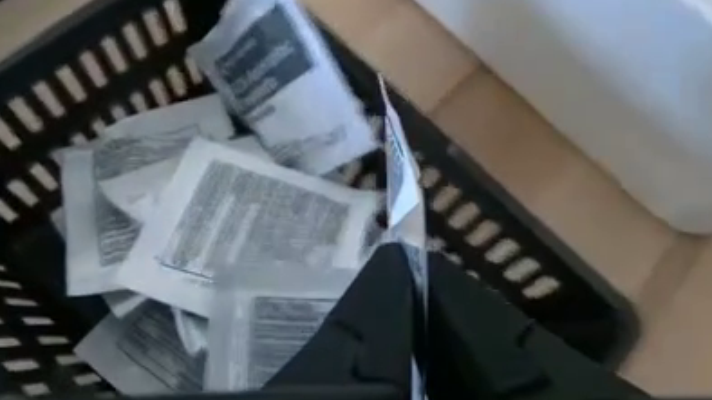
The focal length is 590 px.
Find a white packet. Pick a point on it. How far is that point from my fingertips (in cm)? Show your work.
Where the fingertips would meet: at (421, 274), depth ≈ 11.0 cm
White packet: at (262, 57), depth ≈ 16.4 cm
Ahead = object depth − fingertip depth = 16.4 − 11.0 = 5.4 cm
Right of the fingertips ≈ -3.9 cm
Down from the fingertips ≈ -5.1 cm
Straight-line distance = √(ahead² + right² + down²) = √(5.4² + (-3.9)² + (-5.1)²) = 8.4 cm
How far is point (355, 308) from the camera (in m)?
0.079
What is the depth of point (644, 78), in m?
0.167
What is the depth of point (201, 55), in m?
0.177
